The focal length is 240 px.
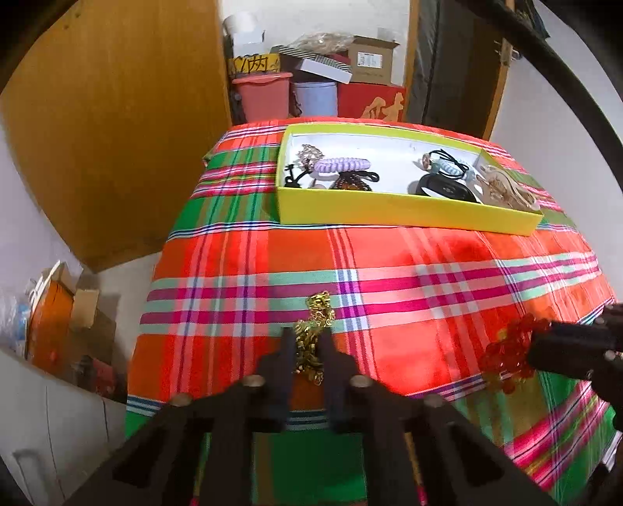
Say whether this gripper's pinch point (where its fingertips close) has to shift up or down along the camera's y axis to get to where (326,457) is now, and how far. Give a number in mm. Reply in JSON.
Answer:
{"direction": "down", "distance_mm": 53}

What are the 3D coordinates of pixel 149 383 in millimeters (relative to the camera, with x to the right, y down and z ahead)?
(-92, 66, 106)

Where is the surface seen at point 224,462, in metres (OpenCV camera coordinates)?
(-0.021, 0.048, 0.043)

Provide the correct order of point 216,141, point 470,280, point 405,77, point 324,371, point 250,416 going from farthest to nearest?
point 405,77 > point 216,141 > point 470,280 > point 324,371 > point 250,416

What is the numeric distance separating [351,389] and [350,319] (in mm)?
60

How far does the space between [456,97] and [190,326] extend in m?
2.26

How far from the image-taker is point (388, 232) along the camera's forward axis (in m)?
0.18

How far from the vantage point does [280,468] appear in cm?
8.4

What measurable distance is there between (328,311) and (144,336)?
119 millimetres

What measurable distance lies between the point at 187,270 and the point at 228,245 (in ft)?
0.12

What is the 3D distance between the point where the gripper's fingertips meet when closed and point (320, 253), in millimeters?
58

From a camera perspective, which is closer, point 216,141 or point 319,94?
point 216,141

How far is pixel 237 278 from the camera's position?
151 millimetres

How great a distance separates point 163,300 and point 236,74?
0.90m

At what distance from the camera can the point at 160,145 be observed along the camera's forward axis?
52.1 centimetres

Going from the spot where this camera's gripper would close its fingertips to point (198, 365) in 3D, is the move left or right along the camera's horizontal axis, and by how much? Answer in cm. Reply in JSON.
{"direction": "left", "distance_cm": 6.1}

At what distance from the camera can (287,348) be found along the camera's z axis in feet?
0.32

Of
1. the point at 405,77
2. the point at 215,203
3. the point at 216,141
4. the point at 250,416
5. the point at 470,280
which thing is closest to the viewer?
the point at 250,416

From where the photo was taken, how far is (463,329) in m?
0.13

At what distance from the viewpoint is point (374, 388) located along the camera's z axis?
74 millimetres

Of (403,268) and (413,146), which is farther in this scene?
(413,146)

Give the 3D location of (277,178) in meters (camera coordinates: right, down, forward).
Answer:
(-0.022, -0.068, 0.165)

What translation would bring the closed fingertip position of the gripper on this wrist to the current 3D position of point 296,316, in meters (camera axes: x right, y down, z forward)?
(-0.007, -0.009, 0.005)

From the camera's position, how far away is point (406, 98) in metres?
0.94

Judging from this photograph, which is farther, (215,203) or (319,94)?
(319,94)

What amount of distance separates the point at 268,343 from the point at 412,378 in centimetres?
8.1

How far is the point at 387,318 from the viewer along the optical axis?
0.438 feet
